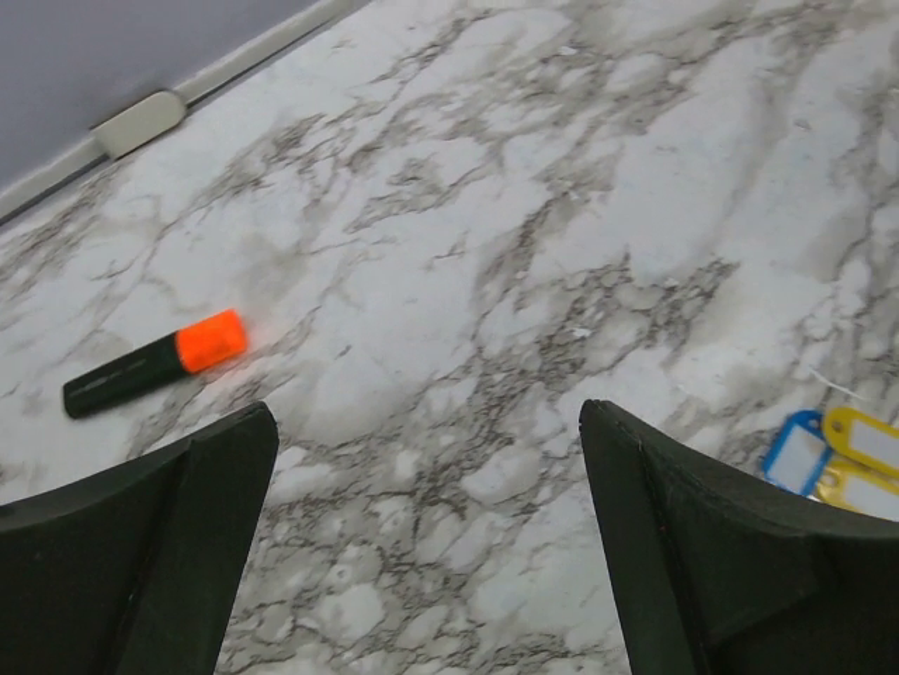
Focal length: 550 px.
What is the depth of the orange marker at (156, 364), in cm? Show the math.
True size ~ 10.7 cm
Opposite edges: (64, 403), (243, 328)
Apparent size = sqrt((243 - 64)**2 + (403 - 328)**2) = 194 px
Distance from the camera = focal length * true size / apparent size = 550 * 10.7 / 194 = 30.3 cm
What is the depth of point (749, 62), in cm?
34.1
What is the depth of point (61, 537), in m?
0.07
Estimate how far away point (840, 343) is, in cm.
26.6
